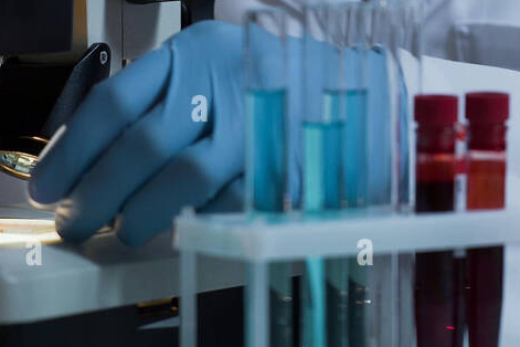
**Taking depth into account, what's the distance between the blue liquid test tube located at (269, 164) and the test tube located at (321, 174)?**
0.8 inches

